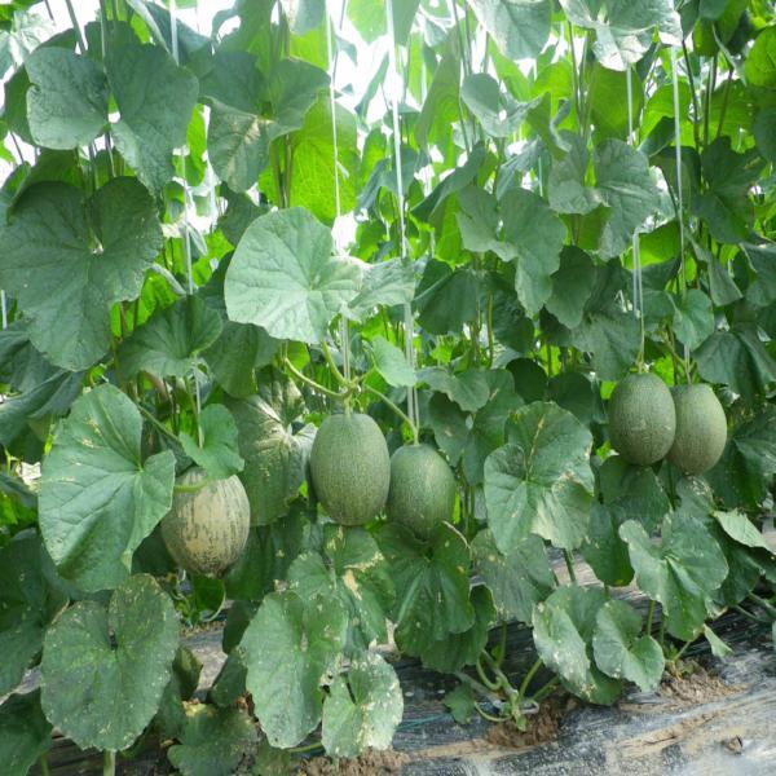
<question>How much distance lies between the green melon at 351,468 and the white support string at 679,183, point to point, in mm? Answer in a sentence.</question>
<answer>The segment joining the green melon at 351,468 and the white support string at 679,183 has a length of 811 mm.</answer>
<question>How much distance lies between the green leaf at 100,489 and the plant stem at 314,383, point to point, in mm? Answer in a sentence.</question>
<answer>The segment joining the green leaf at 100,489 and the plant stem at 314,383 has a length of 352 mm.</answer>
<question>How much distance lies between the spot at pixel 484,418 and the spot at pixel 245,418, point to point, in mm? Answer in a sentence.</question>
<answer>The segment joining the spot at pixel 484,418 and the spot at pixel 245,418 has a length of 409 mm.</answer>
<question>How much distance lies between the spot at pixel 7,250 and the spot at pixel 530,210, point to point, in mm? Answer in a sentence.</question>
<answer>The segment joining the spot at pixel 7,250 and the spot at pixel 530,210 has a length of 775 mm.</answer>
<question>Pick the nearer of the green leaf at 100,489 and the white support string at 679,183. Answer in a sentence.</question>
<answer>Of the green leaf at 100,489 and the white support string at 679,183, the lower depth value goes to the green leaf.</answer>
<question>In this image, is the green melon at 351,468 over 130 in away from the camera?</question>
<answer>No</answer>
